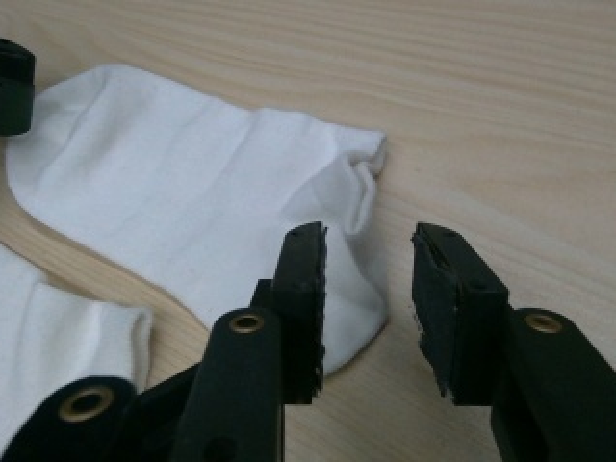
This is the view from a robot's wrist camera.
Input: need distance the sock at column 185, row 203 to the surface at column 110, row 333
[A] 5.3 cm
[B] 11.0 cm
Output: [A] 5.3 cm
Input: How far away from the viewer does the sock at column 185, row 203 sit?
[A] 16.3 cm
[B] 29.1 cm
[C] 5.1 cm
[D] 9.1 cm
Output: [A] 16.3 cm
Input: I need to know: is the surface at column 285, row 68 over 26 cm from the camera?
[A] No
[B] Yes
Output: [A] No
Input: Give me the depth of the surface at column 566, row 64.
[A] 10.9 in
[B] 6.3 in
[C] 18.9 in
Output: [B] 6.3 in
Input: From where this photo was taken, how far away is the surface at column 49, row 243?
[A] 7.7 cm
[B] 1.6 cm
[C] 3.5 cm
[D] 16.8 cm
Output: [D] 16.8 cm
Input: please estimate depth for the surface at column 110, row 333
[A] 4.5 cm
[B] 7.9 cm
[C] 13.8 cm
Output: [C] 13.8 cm
